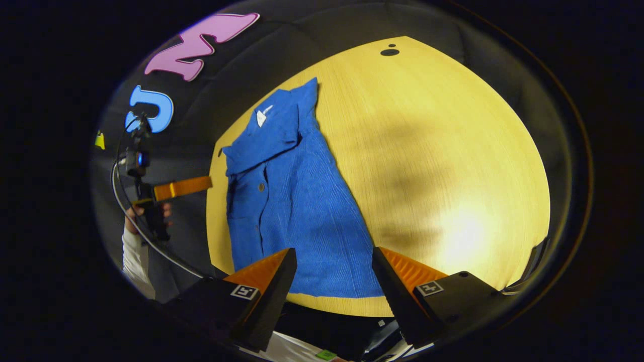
1. Where along the depth axis is the table @ (x=443, y=176), counting from the camera?
a: 13.5 inches b: 6.7 inches c: 9.5 inches d: 19.1 inches
b
2. Check: pixel (x=196, y=169) nearer than 20 inches to camera?
a: Yes b: No
b
3. Find the depth of pixel (x=374, y=158).
a: 9.3 inches b: 39.9 inches c: 19.2 inches d: 82.9 inches
a
4. Pixel (x=287, y=243) or pixel (x=425, y=108), which one's closer?
a: pixel (x=425, y=108) b: pixel (x=287, y=243)
a
5. Distance of pixel (x=414, y=125) from the lens?
a: 8.1 inches b: 4.8 inches c: 13.7 inches d: 2.8 inches
a
